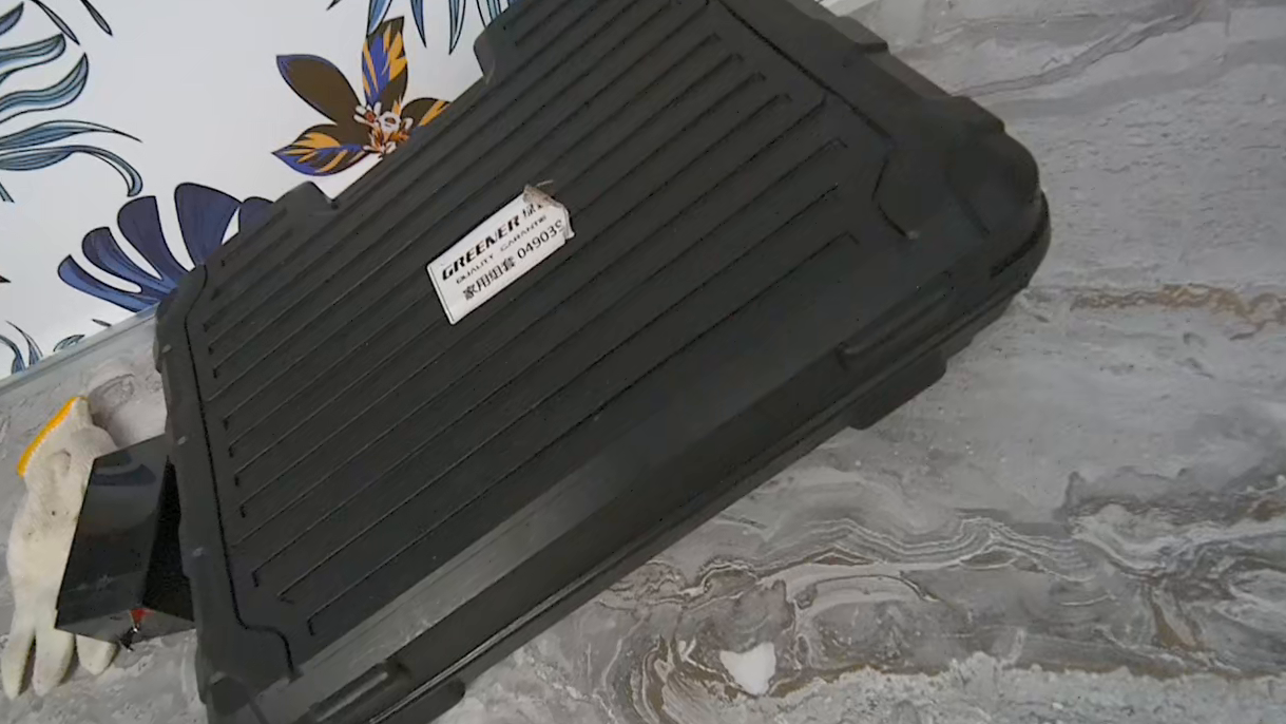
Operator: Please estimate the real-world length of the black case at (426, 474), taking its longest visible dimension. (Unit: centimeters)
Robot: 35.1
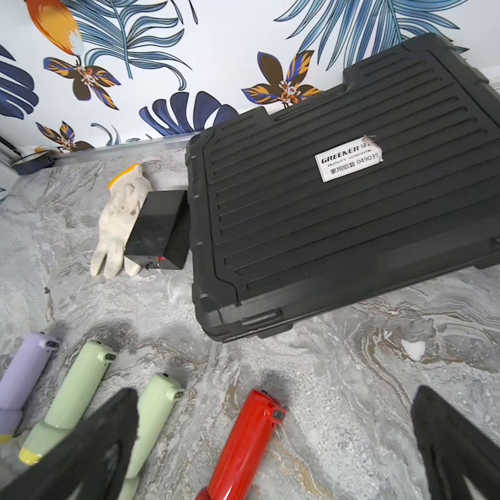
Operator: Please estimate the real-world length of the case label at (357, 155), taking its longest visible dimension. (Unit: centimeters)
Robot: 6.6
